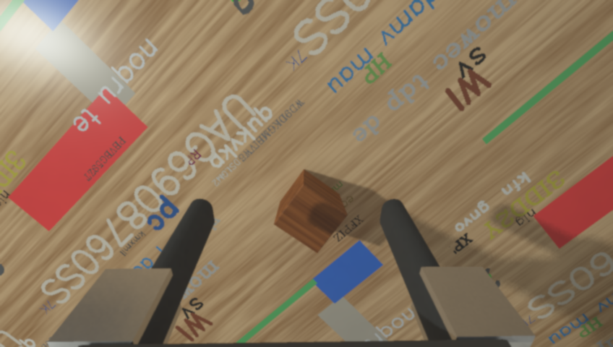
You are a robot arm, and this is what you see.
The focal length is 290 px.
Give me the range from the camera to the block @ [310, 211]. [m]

0.182

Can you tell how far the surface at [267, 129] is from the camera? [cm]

21.8

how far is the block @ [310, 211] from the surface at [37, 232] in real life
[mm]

233

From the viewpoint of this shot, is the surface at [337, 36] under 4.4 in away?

no

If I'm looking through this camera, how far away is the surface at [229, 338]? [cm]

25.9

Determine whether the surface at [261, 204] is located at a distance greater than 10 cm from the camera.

yes

